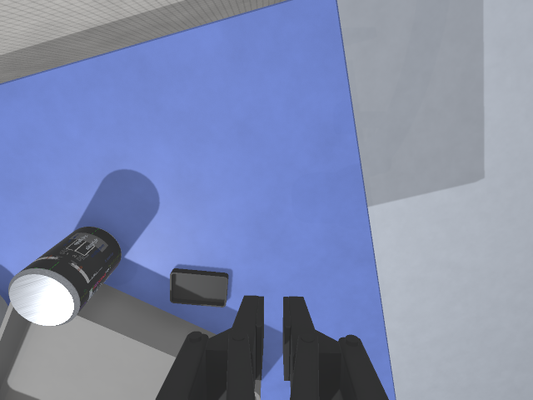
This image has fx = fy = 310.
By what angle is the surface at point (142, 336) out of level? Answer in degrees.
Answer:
90
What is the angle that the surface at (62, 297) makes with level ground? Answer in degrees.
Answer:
0
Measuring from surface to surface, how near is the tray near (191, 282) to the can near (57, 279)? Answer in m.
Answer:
0.071
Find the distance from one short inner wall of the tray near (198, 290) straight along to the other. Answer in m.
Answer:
0.077
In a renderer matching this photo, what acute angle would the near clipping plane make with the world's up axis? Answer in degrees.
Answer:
70
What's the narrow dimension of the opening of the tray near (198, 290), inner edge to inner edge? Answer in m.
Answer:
0.048
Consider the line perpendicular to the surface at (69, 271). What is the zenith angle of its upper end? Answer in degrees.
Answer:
90
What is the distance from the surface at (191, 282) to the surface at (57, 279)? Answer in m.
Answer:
0.171
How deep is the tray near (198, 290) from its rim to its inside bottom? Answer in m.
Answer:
0.008
